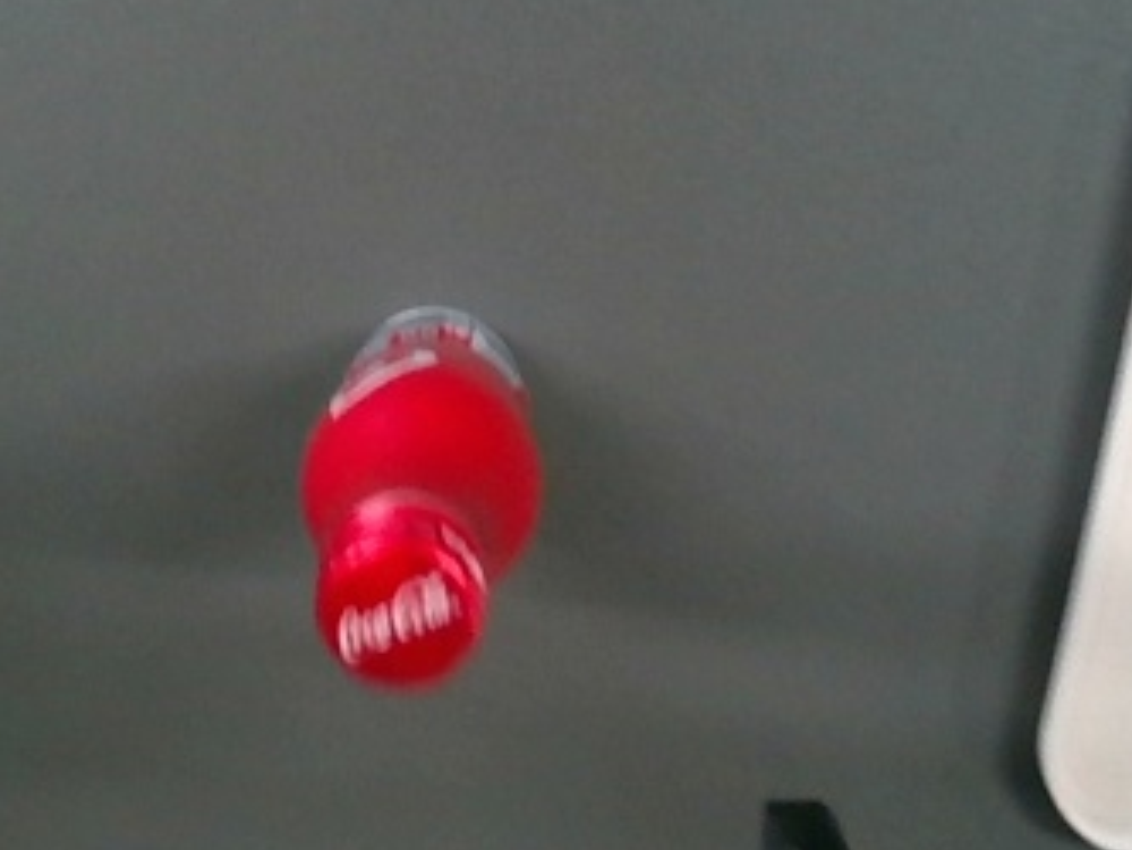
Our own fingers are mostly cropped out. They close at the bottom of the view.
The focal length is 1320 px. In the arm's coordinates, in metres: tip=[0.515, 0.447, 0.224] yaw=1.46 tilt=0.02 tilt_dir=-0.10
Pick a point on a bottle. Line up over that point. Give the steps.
Bottle: pixel (423, 467)
Spot straight below the gripper: (388, 628)
Gap right in the image ~ 0.006 m
Gap up in the image ~ 0.020 m
Image right, in the arm's axes = (cos(yaw), sin(yaw)) = (cos(1.46), sin(1.46)) = (0.111, 0.994)
Image up, in the arm's axes = (-sin(yaw), cos(yaw)) = (-0.994, 0.111)
Move = gap right * image right + gap up * image up = 0.006 * (0.111, 0.994) + 0.020 * (-0.994, 0.111) = (-0.019, 0.008) m
Goal = tip + move = (0.515, 0.447) + (-0.019, 0.008) = (0.496, 0.455) m
Length of the move = sqrt((-0.019)**2 + 0.008**2) = 0.021 m
Already lined up (within 0.02 m)? 0.021 >= 0.02, so no
